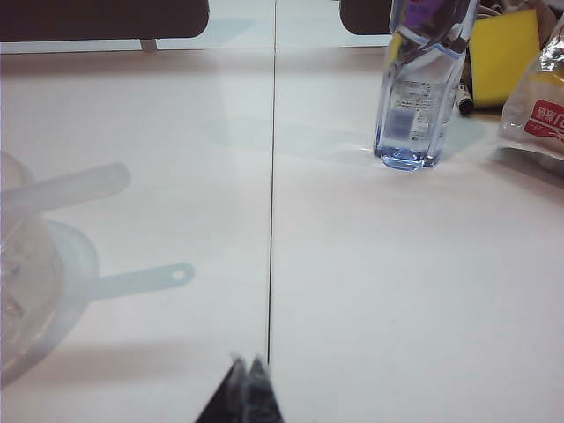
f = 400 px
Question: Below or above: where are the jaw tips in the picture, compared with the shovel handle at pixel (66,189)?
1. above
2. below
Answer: 2

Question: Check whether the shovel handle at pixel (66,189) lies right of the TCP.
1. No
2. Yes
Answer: 1

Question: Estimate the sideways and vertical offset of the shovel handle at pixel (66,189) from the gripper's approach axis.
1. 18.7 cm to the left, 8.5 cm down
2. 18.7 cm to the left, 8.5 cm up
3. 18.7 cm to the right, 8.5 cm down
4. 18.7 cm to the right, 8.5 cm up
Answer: 1

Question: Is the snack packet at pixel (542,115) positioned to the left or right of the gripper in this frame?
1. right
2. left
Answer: 1

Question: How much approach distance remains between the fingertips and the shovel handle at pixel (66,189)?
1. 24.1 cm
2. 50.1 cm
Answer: 1

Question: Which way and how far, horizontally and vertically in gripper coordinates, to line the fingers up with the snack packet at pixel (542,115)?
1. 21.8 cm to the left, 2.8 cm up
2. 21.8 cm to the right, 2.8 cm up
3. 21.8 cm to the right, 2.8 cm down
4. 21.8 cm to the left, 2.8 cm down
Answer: 3

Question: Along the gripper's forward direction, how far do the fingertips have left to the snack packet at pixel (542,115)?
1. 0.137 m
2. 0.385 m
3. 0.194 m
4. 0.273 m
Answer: 4

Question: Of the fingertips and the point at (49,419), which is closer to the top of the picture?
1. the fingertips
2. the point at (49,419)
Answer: 1

